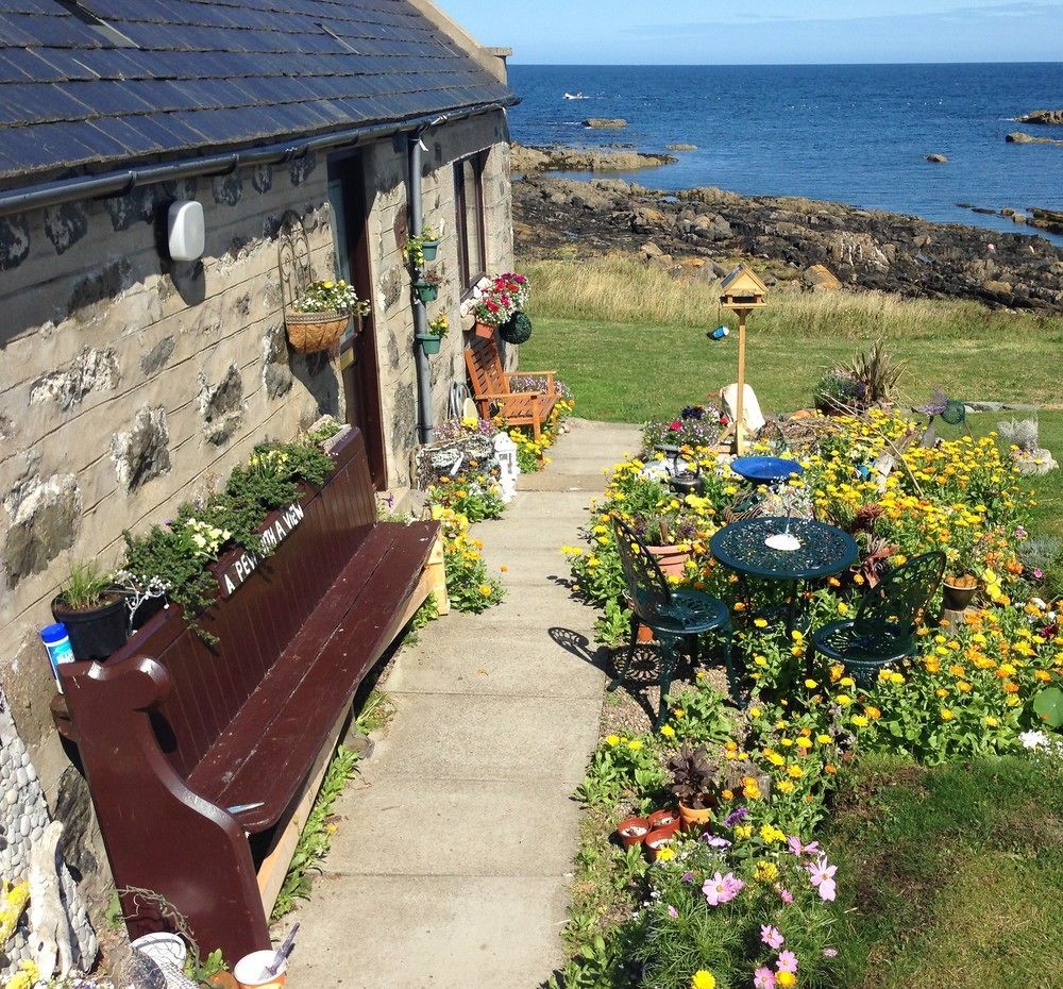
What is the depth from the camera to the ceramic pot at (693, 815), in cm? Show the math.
Edge pixels: (679, 813), (711, 813)
Actual span across the line of sight ≈ 14.9 cm
Span in pixels = 711 - 679 = 32 px
Focal length ≈ 1060 px
Depth = focal length × actual span / span in pixels = 1060 × 14.9 / 32 = 493.6 cm
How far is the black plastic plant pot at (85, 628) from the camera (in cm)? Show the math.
Edge pixels: (53, 616), (129, 616)
Actual span across the line of sight ≈ 27.8 cm
Span in pixels = 129 - 53 = 76 px
Depth = focal length × actual span / span in pixels = 1060 × 27.8 / 76 = 387.7 cm
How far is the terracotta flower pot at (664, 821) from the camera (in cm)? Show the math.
Edge pixels: (648, 819), (680, 821)
Actual span across the line of sight ≈ 15.2 cm
Span in pixels = √((680 - 648)² + (821 - 819)²) = 32 px
Depth = focal length × actual span / span in pixels = 1060 × 15.2 / 32 = 503.5 cm
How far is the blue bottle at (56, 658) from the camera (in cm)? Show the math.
Edge pixels: (40, 629), (61, 692)
Actual span across the line of sight ≈ 23.9 cm
Span in pixels = √((61 - 40)² + (692 - 629)²) = 66 px
Depth = focal length × actual span / span in pixels = 1060 × 23.9 / 66 = 383.8 cm
